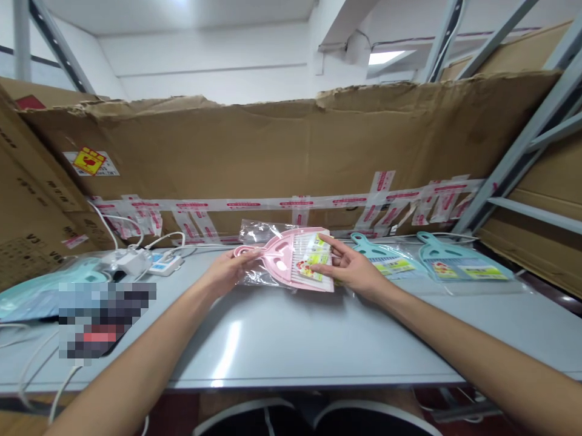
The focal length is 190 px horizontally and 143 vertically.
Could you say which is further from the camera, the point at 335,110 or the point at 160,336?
the point at 335,110

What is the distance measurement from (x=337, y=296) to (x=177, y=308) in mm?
305

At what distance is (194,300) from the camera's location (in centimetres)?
31.1

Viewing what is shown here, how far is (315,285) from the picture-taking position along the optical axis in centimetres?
35.6

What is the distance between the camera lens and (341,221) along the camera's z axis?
22.44 inches

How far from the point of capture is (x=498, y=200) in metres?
0.54

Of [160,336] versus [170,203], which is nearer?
[160,336]

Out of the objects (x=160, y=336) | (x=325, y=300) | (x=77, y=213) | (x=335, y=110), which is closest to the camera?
(x=160, y=336)

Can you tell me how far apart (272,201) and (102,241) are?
22.48 inches

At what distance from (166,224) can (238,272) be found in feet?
1.01

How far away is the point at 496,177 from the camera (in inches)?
19.58

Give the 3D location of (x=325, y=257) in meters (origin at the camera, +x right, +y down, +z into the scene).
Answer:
(0.065, 0.103, 0.389)

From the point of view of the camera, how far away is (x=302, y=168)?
42.9 centimetres

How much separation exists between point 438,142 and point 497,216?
0.34 m

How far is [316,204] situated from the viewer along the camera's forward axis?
49.6cm

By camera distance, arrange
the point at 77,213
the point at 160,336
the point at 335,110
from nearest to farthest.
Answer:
1. the point at 160,336
2. the point at 335,110
3. the point at 77,213

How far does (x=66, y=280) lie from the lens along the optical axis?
0.39 metres

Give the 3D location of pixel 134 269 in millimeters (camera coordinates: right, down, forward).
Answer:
(-393, 171, 445)

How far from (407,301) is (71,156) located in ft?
2.49

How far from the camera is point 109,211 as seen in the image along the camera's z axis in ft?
1.60

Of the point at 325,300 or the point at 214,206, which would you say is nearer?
the point at 325,300

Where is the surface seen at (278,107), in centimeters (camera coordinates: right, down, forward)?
(-2.4, -26.1, 34.7)

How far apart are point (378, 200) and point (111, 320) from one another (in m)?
0.68
